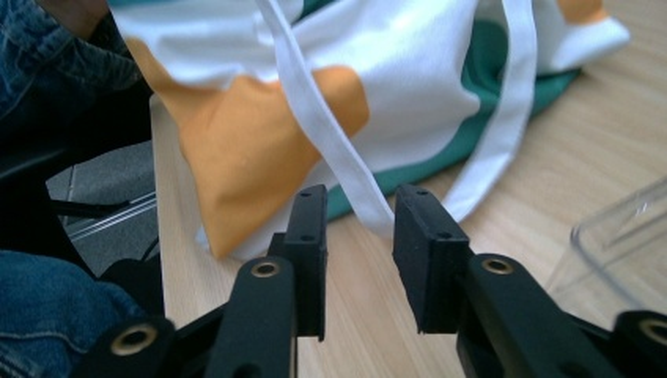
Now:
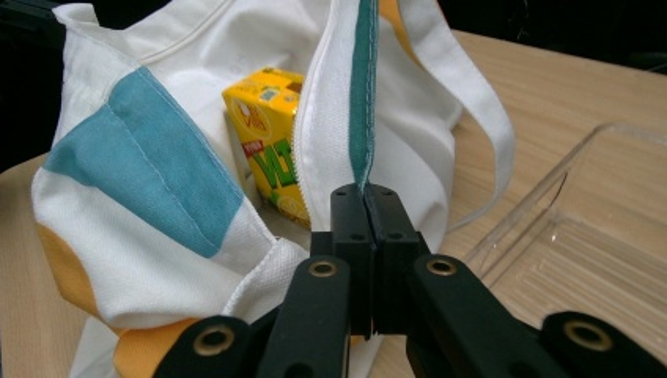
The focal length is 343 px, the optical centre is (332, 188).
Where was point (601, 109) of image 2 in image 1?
out of view
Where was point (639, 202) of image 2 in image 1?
out of view
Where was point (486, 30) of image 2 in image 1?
out of view
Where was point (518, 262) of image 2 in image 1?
[657, 240]
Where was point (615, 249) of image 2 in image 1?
out of view
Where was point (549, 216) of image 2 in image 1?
out of view
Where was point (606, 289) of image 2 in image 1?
out of view
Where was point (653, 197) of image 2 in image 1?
out of view
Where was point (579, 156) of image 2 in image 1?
out of view
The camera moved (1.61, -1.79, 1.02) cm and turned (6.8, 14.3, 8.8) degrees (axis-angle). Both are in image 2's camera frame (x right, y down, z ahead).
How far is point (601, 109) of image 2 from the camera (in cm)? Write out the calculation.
Same point in image 1: out of view, so can't triangulate
Depth ≈ 33.2 cm
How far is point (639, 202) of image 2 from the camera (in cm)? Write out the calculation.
Same point in image 1: out of view, so can't triangulate
Depth ≈ 24.8 cm
